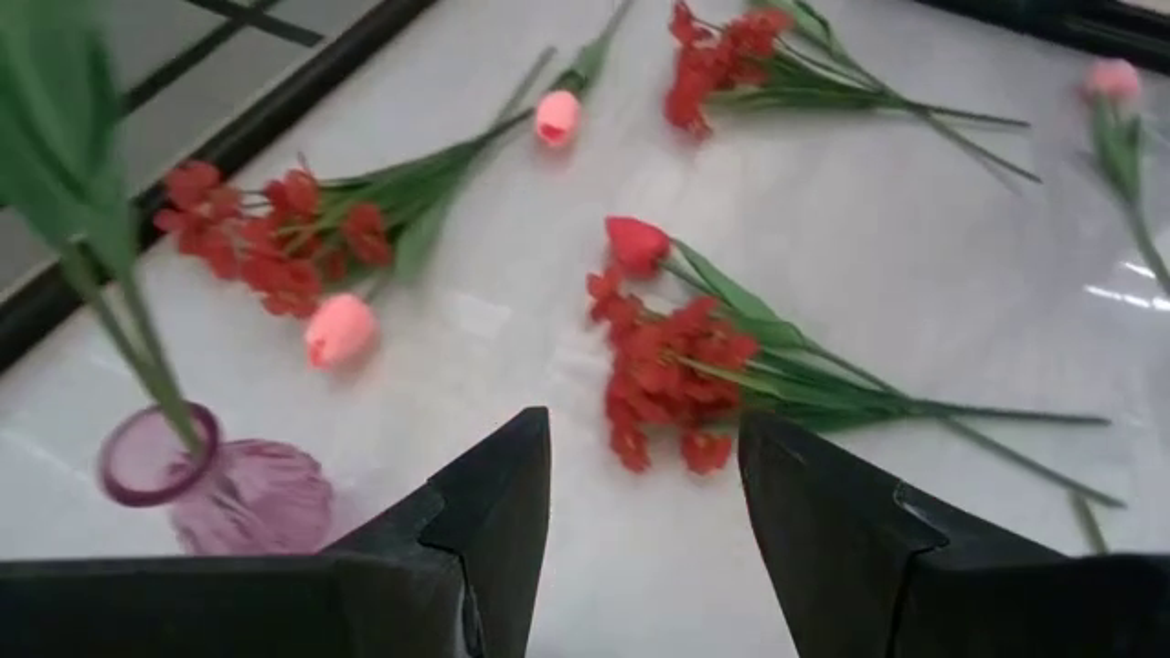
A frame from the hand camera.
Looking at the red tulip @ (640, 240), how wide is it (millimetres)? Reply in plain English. In reality, the red tulip @ (640, 240) is 37 mm wide.
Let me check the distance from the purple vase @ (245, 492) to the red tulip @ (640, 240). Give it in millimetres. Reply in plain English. The Euclidean distance from the purple vase @ (245, 492) to the red tulip @ (640, 240) measures 245 mm.
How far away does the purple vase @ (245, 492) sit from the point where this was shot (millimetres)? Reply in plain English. From where the picture was taken, the purple vase @ (245, 492) is about 224 mm away.
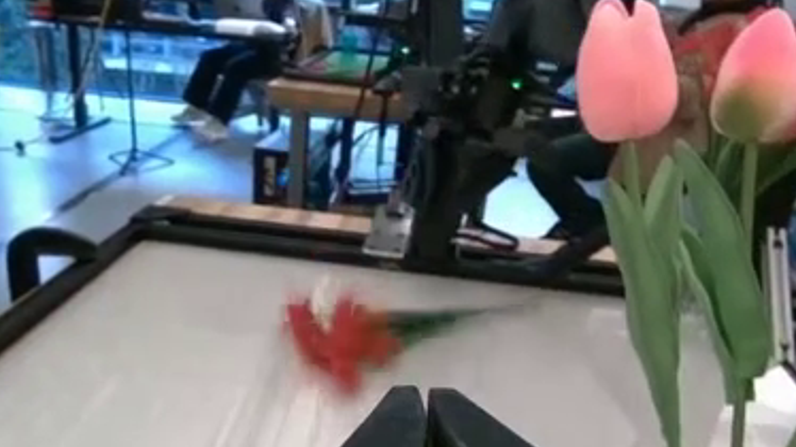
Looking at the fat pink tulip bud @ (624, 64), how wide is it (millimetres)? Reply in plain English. In reality, the fat pink tulip bud @ (624, 64) is 30 mm wide.
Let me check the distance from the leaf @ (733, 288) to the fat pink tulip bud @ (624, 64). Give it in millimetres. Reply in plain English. The Euclidean distance from the leaf @ (733, 288) to the fat pink tulip bud @ (624, 64) measures 103 mm.
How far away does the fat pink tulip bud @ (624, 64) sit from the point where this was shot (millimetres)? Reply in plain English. From where the picture was taken, the fat pink tulip bud @ (624, 64) is about 223 mm away.
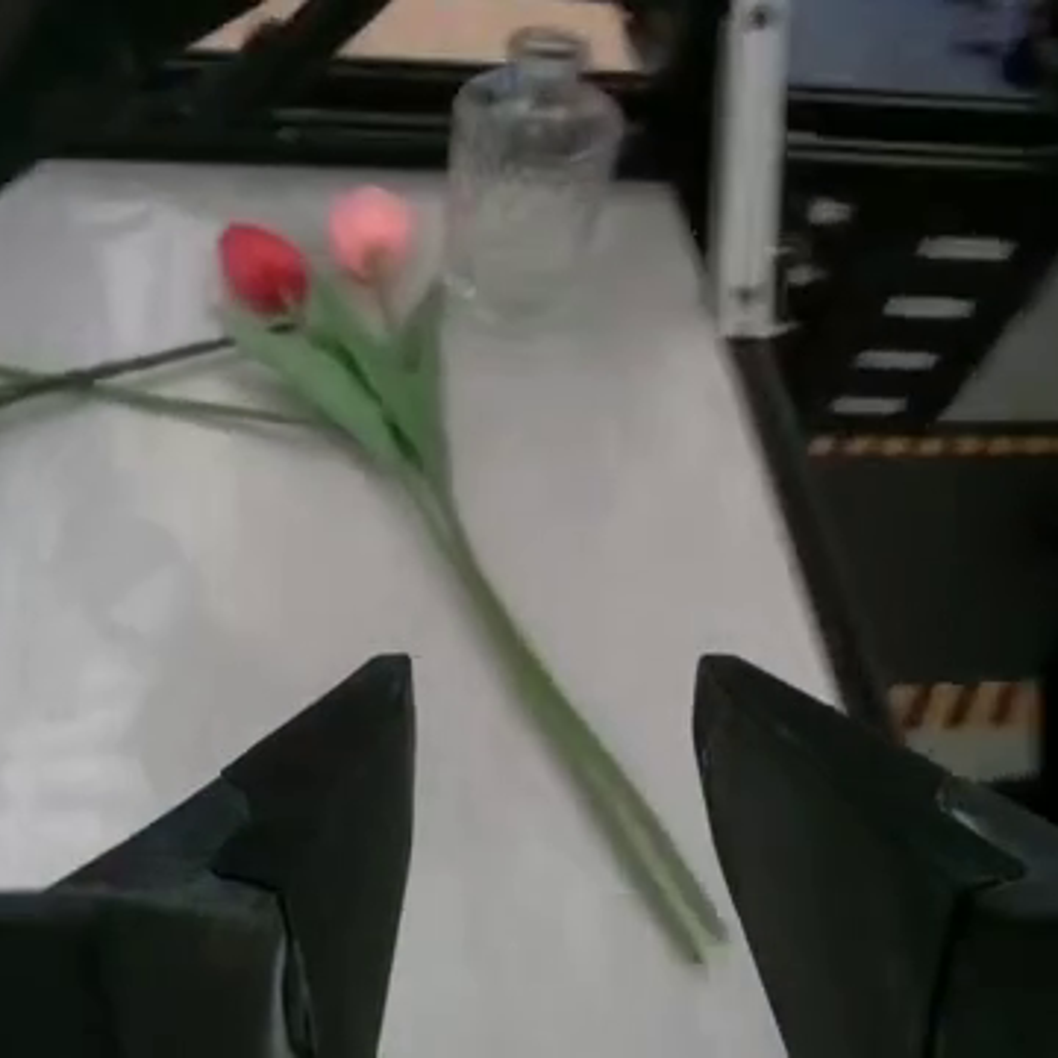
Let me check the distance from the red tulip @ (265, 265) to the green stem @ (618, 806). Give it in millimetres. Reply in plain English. The Euclidean distance from the red tulip @ (265, 265) to the green stem @ (618, 806) measures 250 mm.
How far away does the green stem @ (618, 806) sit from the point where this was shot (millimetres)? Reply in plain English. From where the picture was taken, the green stem @ (618, 806) is about 290 mm away.
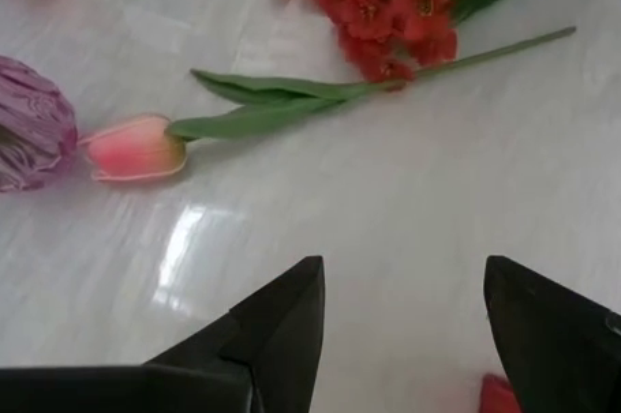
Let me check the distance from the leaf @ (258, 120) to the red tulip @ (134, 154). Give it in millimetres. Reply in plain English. The Euclidean distance from the leaf @ (258, 120) to the red tulip @ (134, 154) measures 66 mm.
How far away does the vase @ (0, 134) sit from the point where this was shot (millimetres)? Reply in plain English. From where the picture was taken, the vase @ (0, 134) is about 180 mm away.
